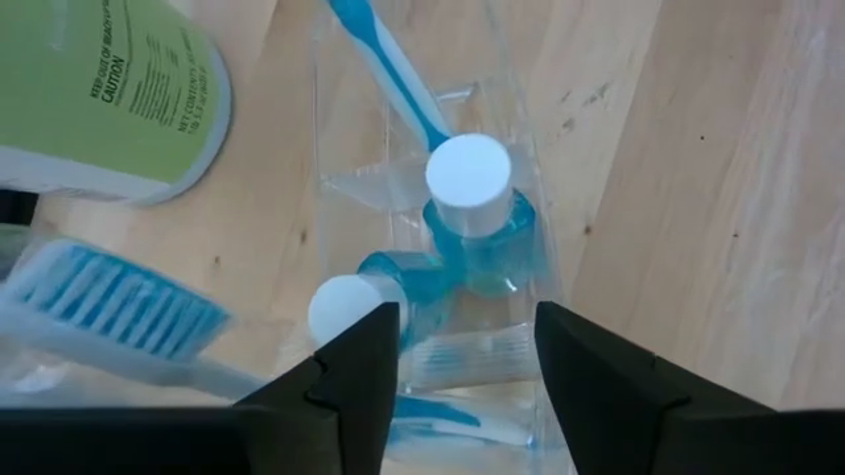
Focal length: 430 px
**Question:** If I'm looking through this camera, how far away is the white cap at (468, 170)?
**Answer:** 4.4 in

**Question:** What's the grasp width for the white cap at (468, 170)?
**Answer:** 0.9 in

